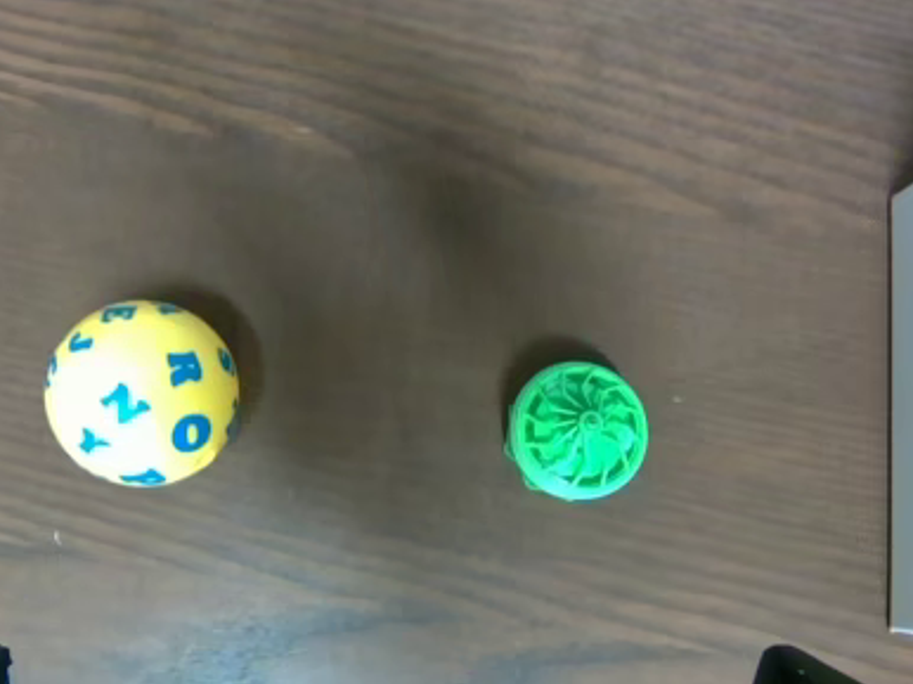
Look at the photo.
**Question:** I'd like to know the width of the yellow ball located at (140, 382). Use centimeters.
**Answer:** Roughly 6.2 cm.

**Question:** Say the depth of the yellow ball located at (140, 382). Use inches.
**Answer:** Roughly 9.6 in.

